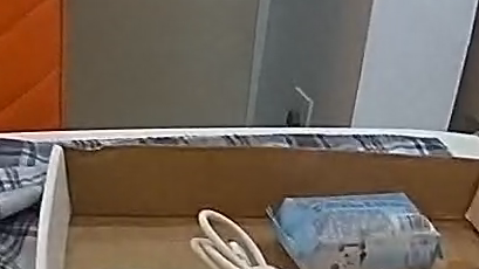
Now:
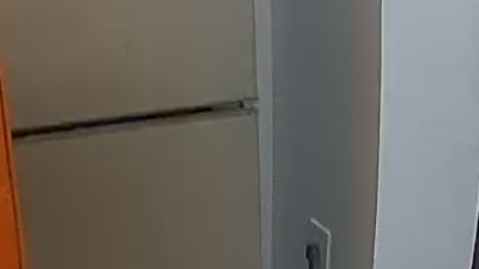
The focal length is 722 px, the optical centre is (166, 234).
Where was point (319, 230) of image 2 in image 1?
[302, 99]
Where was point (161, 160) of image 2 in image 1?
[167, 8]
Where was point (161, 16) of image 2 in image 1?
out of view
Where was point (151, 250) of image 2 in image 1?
[147, 89]
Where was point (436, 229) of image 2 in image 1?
[411, 113]
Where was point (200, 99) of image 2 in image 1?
out of view
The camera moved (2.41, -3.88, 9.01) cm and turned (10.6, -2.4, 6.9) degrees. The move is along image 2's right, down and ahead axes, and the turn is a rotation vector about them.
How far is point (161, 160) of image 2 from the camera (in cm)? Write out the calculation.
In image 1: (167, 8)
Lens distortion: too large to triangulate
Estimated depth ≈ 98.7 cm
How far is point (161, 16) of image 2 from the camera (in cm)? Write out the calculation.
In image 1: out of view, so can't triangulate
Estimated depth ≈ 92.1 cm
